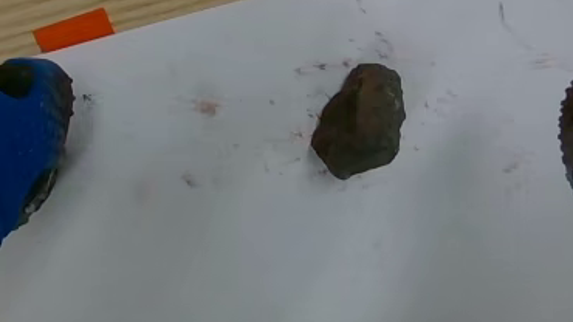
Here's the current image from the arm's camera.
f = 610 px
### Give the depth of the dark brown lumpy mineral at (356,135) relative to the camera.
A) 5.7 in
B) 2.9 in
A

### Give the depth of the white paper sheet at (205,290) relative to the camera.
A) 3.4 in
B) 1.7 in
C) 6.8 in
C

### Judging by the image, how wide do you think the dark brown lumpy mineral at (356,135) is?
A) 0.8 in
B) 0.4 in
A

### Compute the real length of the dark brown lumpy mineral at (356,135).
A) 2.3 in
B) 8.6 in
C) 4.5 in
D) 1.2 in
D

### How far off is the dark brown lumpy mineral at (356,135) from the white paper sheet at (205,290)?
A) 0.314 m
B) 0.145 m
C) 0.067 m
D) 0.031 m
C

